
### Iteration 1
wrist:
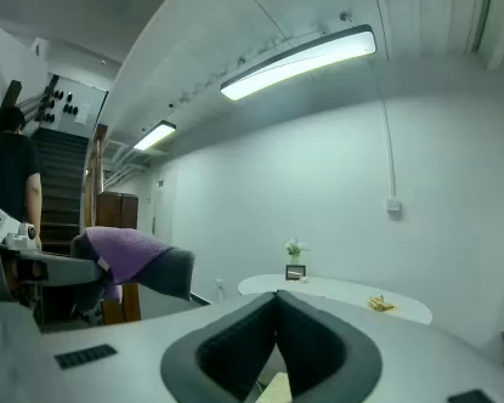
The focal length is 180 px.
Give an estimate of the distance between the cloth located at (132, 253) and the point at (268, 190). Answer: around 1.58 m
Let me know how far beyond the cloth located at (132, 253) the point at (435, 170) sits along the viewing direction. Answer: around 0.66 m
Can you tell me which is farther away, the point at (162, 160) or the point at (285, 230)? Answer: the point at (162, 160)
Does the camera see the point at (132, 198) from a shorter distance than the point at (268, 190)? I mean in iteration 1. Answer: yep
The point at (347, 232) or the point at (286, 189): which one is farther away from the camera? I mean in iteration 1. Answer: the point at (286, 189)

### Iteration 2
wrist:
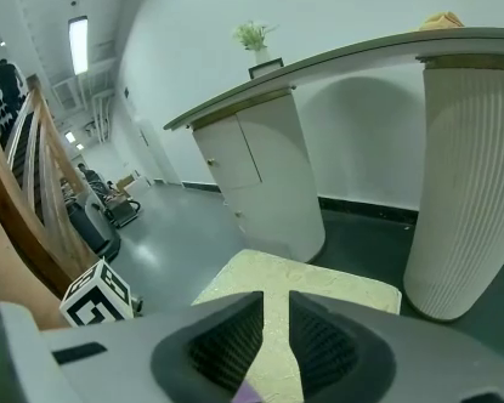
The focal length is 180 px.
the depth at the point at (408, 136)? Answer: around 0.56 m
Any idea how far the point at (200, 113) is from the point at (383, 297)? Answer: around 0.55 m
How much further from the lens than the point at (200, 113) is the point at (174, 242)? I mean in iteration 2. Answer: around 1.12 m
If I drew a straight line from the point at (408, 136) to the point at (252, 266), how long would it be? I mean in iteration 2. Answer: around 0.77 m
